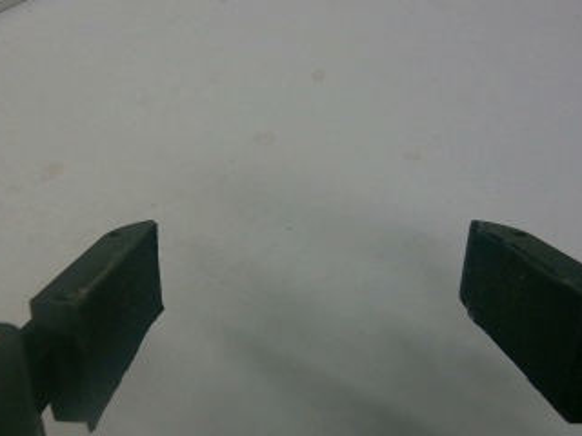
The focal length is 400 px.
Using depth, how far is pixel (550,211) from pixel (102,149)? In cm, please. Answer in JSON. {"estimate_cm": 17}
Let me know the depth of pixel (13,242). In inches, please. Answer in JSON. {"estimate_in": 6}
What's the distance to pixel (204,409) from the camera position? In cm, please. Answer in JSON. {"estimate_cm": 11}
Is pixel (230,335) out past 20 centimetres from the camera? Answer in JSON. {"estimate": false}
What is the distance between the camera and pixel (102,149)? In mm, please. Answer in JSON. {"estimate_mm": 163}
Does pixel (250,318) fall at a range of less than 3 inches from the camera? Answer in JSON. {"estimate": false}
